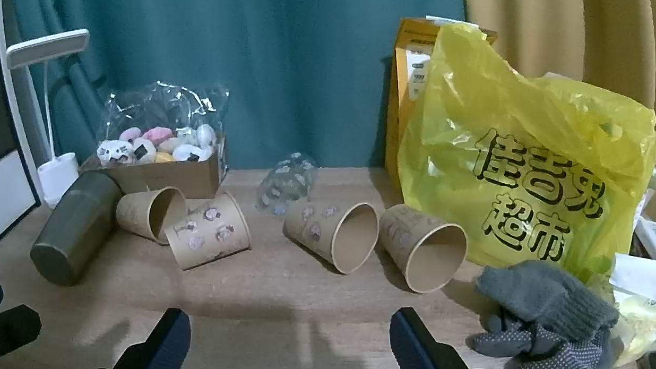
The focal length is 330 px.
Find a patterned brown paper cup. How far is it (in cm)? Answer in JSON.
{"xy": [213, 232], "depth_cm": 33.0}
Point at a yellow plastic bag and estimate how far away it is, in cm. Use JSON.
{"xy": [543, 167], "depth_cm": 26.5}
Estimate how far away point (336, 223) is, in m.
0.30
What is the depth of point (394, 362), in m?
0.23
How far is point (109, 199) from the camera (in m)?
0.39
